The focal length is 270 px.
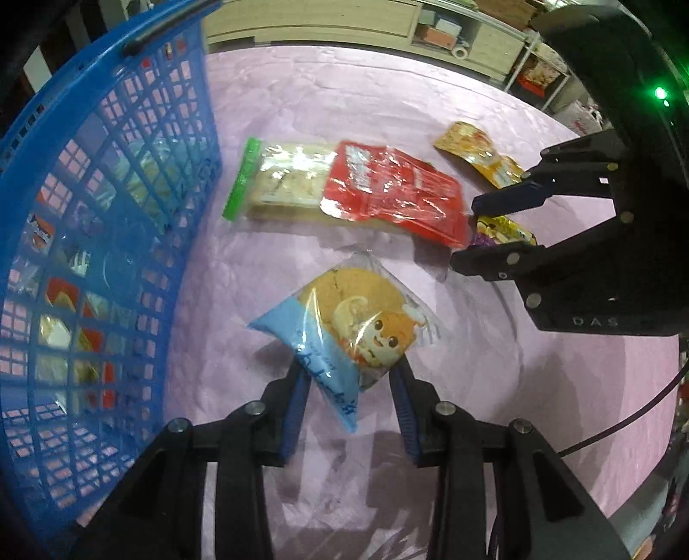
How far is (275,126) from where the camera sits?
172 mm

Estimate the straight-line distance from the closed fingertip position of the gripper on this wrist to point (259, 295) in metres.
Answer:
0.057

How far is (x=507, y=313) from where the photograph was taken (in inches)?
5.84

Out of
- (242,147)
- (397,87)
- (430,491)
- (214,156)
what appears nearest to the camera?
(430,491)

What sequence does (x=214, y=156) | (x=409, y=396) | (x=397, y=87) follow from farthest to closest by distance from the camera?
(x=397, y=87) > (x=214, y=156) > (x=409, y=396)

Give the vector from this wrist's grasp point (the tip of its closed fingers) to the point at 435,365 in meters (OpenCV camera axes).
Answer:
(0.047, 0.008, 0.004)

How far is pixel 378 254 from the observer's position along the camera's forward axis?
0.149 meters

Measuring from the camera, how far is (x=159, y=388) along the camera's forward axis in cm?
11.1

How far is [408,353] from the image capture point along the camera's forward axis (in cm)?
13.5

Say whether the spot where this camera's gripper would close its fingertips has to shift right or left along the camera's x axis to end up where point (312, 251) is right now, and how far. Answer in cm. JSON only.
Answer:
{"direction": "left", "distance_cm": 2.0}

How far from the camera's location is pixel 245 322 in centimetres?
13.1

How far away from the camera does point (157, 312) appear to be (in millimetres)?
113

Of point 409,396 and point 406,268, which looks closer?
point 409,396

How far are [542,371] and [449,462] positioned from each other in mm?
139

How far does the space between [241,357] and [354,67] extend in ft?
0.957

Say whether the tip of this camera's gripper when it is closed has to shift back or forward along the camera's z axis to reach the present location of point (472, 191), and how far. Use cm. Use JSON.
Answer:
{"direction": "forward", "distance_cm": 4.1}

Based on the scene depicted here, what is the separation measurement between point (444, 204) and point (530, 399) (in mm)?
139

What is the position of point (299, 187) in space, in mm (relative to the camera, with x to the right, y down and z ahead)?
(-28, -57, 141)

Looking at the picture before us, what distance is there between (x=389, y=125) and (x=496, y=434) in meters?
0.214

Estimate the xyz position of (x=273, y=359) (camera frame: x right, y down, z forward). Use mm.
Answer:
(-38, 36, 127)

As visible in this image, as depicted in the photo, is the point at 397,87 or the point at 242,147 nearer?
the point at 242,147

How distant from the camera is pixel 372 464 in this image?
4.58 inches

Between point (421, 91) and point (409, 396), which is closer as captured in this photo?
point (409, 396)

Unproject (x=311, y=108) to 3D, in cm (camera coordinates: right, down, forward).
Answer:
(-3.1, -14.9, 18.1)

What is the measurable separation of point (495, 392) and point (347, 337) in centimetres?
10.3

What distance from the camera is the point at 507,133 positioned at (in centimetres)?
20.6

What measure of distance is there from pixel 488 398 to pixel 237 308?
0.153m
